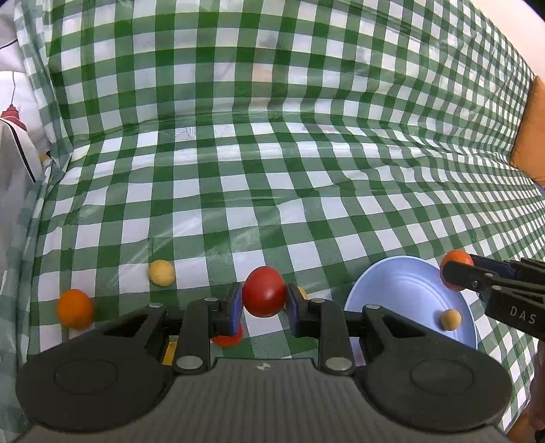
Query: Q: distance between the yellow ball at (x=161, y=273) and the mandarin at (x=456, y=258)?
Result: Just about 26.4 centimetres.
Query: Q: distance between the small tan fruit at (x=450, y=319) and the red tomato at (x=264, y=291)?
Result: Just about 24.8 centimetres.
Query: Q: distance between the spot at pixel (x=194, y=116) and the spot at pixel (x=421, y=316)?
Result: Just about 42.7 centimetres.
